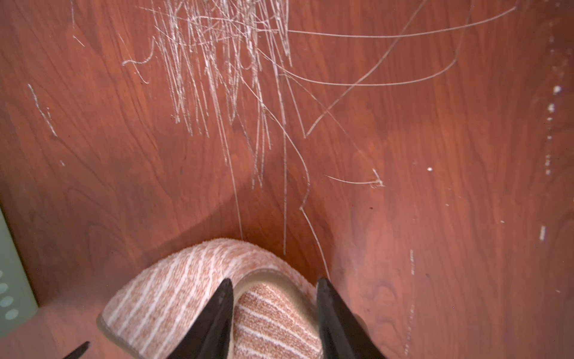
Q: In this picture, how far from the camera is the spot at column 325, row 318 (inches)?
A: 3.2 inches
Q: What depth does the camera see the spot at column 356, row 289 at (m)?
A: 0.178 meters
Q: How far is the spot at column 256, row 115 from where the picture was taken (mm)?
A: 168 millimeters
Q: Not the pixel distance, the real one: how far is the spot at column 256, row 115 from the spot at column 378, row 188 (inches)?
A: 4.5 inches
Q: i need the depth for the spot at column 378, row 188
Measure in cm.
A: 16.2 centimeters
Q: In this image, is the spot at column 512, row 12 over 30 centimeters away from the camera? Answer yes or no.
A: no
